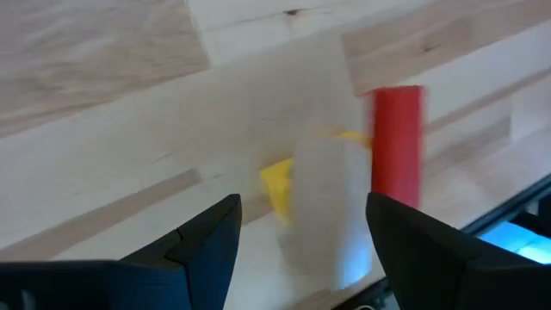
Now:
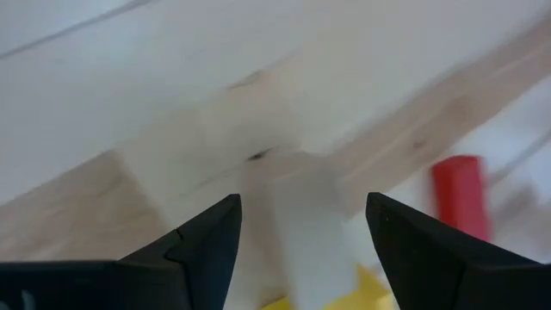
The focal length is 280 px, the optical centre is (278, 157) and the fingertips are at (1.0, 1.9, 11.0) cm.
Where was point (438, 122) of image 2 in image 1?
[447, 33]
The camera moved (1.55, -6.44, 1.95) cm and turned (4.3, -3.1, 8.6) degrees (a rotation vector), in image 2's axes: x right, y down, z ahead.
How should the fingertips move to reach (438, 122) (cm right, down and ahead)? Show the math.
Match in image 1: (447, 33)
Lens distortion: small
Corrected for the turn = (447, 33) rotated by (-4.3, 3.1, -8.6) degrees = (443, 29)
Disparity in y = 29 − 122 = -93 px
Pixels from centre = 29 − 157 = -128 px
Depth = (focal length × move down − pixels from centre × move ahead) ÷ disparity = (280 × (-6.44) − (-128) × 1.95) ÷ (-93) = (-1803.2 − (-249.6)) ÷ (-93) = -1553.6 ÷ (-93) = 16.7 cm
Right of the camera ≈ 9.7 cm
Down from the camera ≈ -2.1 cm
From the fingertips = (right, down, depth) − fingertips = (9.7, -2.1, 16.7) − (1.0, 1.9, 11.0) = (8.7, -4.0, 5.7) cm
If I closed now, would that point be between the fingertips? no
